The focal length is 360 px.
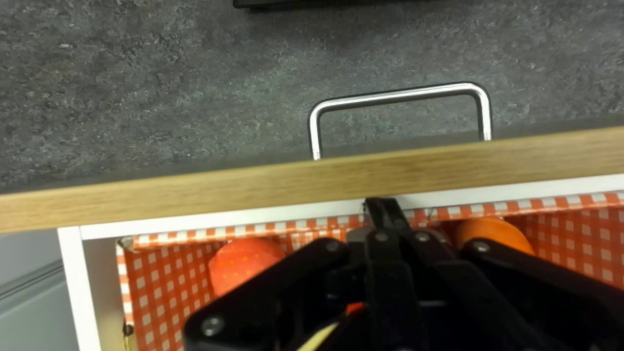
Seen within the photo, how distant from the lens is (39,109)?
42.78 inches

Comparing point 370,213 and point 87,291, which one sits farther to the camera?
point 87,291

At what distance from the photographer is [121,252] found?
0.639 feet

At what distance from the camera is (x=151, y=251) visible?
0.213 m

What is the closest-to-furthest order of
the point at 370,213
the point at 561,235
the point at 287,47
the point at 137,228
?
1. the point at 370,213
2. the point at 137,228
3. the point at 561,235
4. the point at 287,47

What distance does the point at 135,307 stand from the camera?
0.199 metres

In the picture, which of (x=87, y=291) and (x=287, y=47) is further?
(x=287, y=47)

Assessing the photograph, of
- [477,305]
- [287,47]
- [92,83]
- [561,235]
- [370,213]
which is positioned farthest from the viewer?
[92,83]

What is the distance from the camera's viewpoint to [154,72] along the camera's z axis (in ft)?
3.373

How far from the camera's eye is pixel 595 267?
0.635ft

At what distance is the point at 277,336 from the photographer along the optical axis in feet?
0.303

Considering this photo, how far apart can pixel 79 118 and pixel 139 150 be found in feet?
0.690

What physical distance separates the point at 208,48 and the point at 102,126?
40.0cm

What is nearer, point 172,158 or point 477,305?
point 477,305

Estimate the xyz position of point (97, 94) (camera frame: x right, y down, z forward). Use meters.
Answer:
(-0.637, -0.240, 1.058)

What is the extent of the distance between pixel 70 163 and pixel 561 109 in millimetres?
1383

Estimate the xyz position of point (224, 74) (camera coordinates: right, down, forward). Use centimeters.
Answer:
(-25.0, -28.5, 100.2)

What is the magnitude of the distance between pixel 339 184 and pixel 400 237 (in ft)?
0.130

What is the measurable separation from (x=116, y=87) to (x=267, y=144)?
482 millimetres

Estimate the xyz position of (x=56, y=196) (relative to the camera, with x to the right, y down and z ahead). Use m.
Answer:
(-0.122, 0.010, 0.170)

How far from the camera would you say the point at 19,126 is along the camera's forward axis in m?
1.101

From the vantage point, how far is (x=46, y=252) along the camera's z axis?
311 mm

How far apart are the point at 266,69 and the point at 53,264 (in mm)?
771
